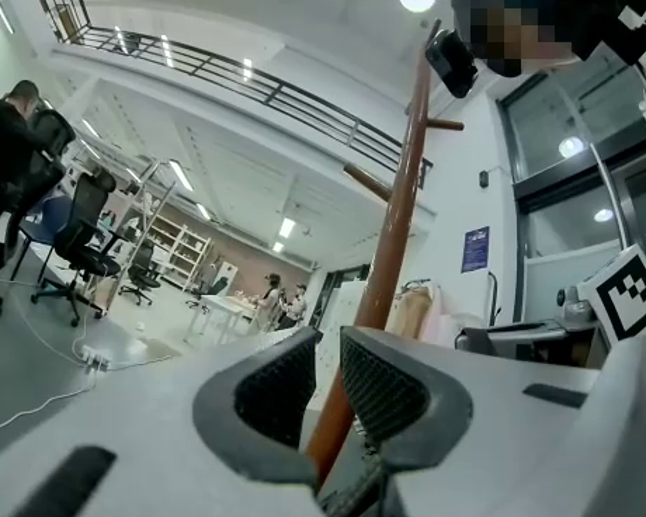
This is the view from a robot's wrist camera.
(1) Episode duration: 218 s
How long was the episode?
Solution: 218 seconds
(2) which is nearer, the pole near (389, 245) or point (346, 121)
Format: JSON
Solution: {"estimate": "pole near (389, 245)"}
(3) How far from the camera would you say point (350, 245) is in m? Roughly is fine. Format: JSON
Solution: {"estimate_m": 4.9}
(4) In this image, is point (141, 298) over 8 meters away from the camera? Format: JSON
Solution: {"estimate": false}
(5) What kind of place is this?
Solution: It's a bright indoor workspace with white walls, office chairs, shelves and an upper level with a railing.
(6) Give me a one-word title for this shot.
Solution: Gripping
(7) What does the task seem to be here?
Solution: The gripper seems to be grasping or handling a brown wooden stand that looks like a coat rack.
